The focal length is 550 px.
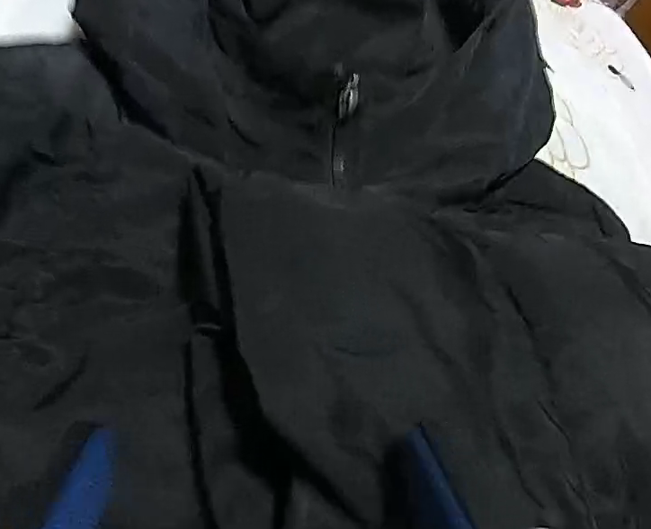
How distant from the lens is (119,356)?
134 millimetres

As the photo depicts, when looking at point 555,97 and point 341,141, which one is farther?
point 555,97

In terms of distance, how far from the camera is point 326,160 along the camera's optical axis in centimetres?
23.8

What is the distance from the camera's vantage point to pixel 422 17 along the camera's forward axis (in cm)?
28.9

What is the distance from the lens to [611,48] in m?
0.68

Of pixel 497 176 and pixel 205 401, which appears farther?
pixel 497 176

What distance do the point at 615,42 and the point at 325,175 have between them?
28.27 inches

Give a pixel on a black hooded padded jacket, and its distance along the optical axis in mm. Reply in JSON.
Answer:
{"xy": [262, 298], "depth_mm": 122}

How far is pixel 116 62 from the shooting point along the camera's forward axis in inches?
8.19

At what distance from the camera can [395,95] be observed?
0.854 ft

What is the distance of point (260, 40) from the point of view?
0.24 meters

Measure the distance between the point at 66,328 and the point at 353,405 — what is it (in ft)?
0.25

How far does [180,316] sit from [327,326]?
46mm

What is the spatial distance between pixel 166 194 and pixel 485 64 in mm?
207

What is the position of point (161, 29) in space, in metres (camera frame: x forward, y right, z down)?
(0.217, -0.069, -0.103)

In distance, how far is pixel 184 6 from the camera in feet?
0.75

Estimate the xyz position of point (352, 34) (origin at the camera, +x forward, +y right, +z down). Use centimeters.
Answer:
(26.7, 1.6, -11.7)
